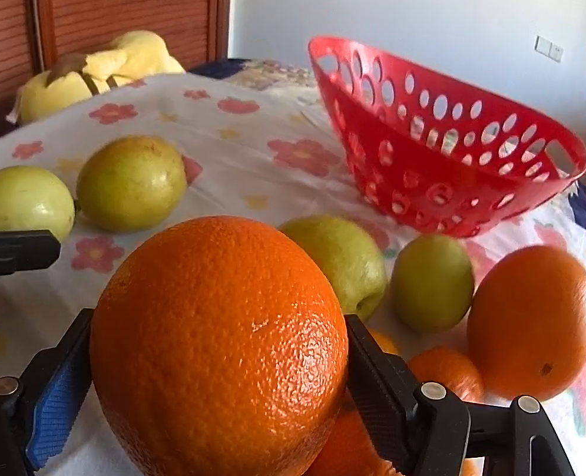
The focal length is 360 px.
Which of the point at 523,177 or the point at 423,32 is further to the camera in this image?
the point at 423,32

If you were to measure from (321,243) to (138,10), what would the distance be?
3.329 feet

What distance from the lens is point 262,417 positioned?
0.072 meters

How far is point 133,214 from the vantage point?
19.4 centimetres

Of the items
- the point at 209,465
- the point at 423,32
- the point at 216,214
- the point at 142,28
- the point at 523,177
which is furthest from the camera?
the point at 423,32

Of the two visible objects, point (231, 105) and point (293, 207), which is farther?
point (231, 105)

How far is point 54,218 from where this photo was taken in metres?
0.137

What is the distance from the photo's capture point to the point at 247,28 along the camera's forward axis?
6.774 feet

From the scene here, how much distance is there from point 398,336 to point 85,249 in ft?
0.642

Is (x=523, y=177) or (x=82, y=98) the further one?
(x=82, y=98)

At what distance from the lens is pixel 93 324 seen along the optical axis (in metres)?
0.085

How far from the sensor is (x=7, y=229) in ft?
0.397

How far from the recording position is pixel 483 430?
69 mm

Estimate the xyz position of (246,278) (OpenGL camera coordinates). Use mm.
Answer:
(-11, -9, -84)

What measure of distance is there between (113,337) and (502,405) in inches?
8.09

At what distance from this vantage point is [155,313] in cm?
7.6

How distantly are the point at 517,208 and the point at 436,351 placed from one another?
0.122 metres

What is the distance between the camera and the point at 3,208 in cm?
12.0

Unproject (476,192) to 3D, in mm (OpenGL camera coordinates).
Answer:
(110, 25, -194)

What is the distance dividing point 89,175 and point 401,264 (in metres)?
0.188

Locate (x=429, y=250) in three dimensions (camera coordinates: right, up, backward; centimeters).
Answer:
(7.6, -0.7, -19.1)

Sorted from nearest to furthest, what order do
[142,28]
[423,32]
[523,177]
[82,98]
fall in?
1. [523,177]
2. [82,98]
3. [142,28]
4. [423,32]

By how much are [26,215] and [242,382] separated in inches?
4.85
